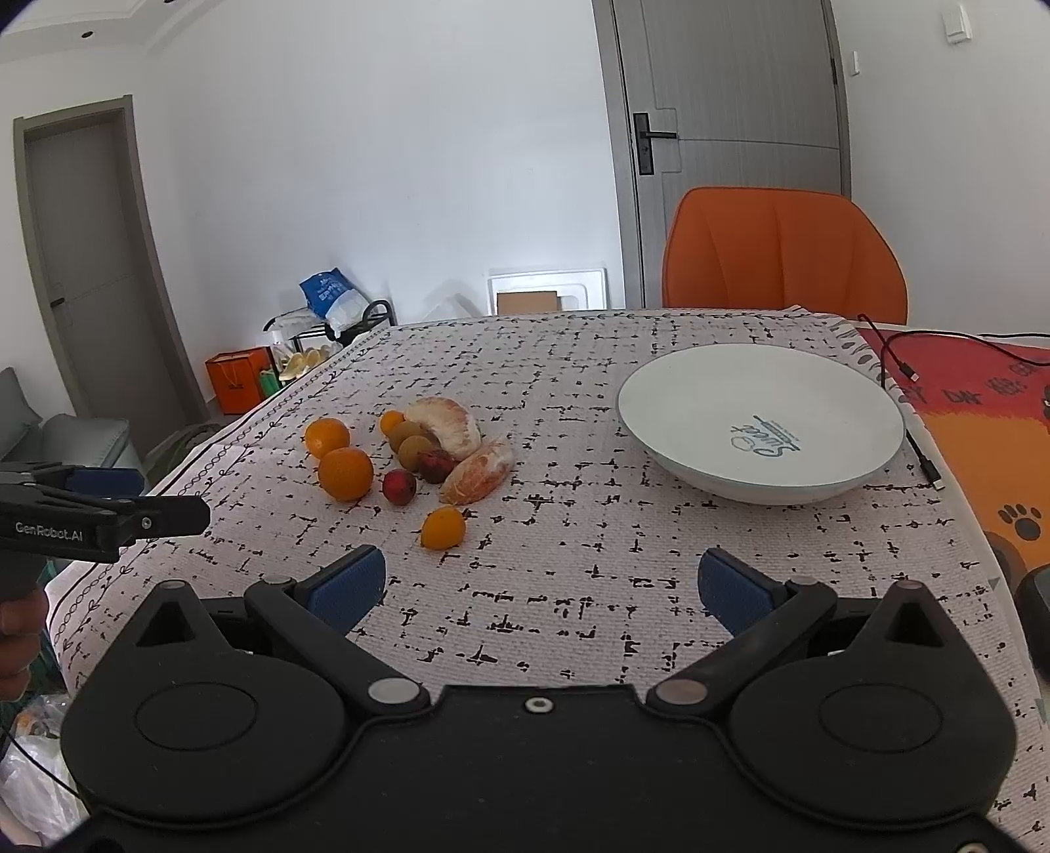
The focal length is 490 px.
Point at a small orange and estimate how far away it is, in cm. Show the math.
Pixel: (344, 472)
Opposite edges: (345, 447), (345, 502)
Apparent span = 502 - 447 = 55 px
True span ≈ 3.9 cm
Distance = focal length × true span / apparent span = 490 × 3.9 / 55 = 34.7 cm
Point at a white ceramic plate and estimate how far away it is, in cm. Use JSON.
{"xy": [749, 422], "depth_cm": 34.9}
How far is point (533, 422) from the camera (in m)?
0.401
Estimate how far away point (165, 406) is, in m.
2.153
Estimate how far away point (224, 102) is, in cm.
160.8
